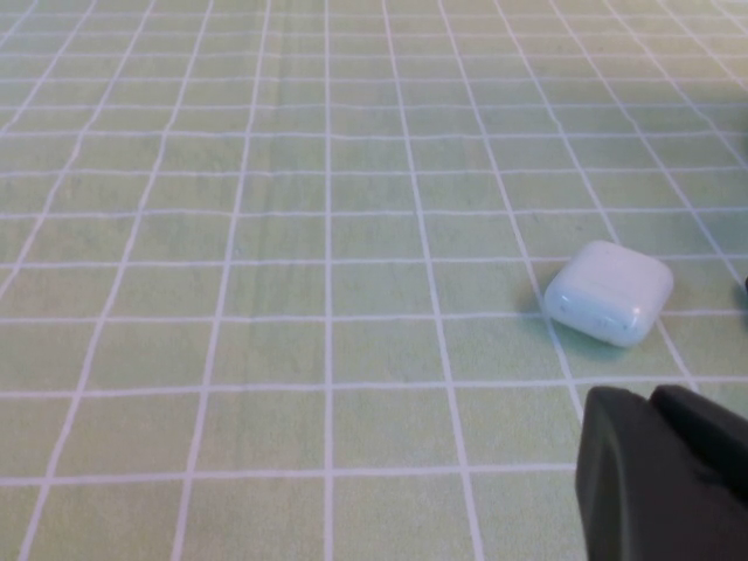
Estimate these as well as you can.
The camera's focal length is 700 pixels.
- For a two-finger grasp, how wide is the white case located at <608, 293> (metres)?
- 0.043m
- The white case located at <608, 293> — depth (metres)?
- 0.292m
